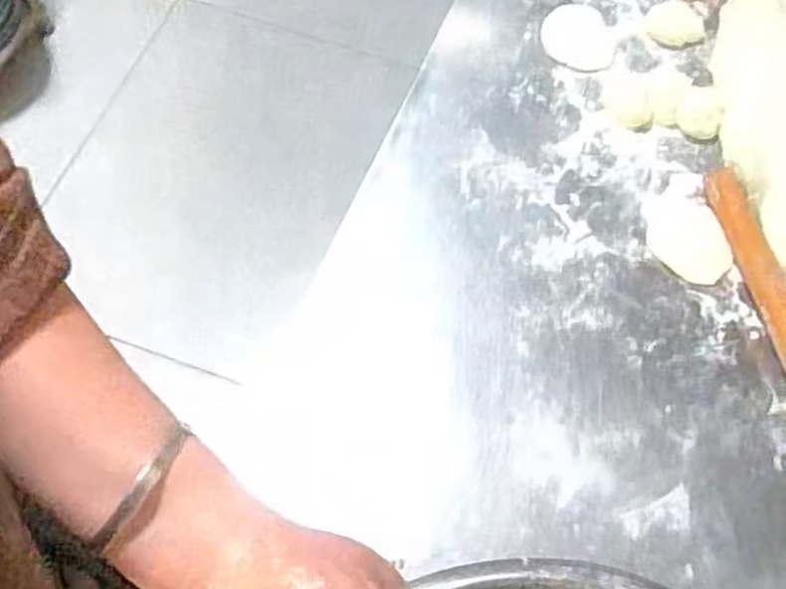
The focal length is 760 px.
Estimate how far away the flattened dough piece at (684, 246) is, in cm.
60.7
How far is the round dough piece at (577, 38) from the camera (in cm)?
69.9
